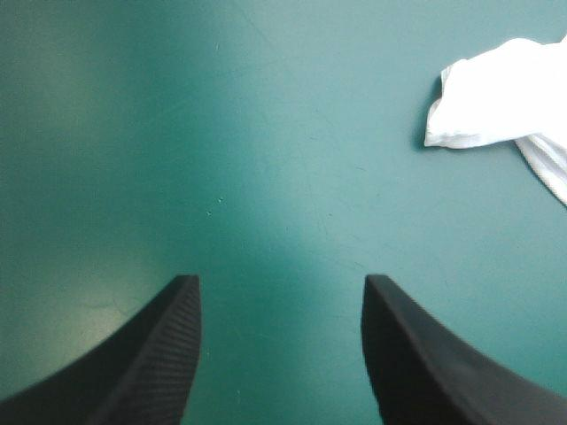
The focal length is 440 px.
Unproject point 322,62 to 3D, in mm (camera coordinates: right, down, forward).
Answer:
(35, -105, 358)

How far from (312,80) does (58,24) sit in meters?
0.218

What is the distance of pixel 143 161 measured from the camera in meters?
0.352

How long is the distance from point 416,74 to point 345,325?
205mm

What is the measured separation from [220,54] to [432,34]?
0.173m

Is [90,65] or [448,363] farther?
[90,65]

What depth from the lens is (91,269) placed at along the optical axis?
343 mm

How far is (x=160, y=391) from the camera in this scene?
8.7 centimetres

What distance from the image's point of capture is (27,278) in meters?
0.344

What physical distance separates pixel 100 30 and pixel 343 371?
1.098 ft

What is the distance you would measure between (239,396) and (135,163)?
196 mm

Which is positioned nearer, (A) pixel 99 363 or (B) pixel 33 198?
(A) pixel 99 363

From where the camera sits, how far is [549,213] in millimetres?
337

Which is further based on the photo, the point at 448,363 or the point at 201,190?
the point at 201,190

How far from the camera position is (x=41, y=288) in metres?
0.343

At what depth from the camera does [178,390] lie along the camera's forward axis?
0.100 metres

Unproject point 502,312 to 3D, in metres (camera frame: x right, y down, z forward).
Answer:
(0.165, 0.091, 0.328)

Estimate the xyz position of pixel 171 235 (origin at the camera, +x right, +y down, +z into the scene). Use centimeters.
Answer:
(-8.5, 3.5, 34.4)

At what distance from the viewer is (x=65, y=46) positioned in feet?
1.207

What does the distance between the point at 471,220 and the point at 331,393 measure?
0.167m

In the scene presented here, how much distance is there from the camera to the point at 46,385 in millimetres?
69
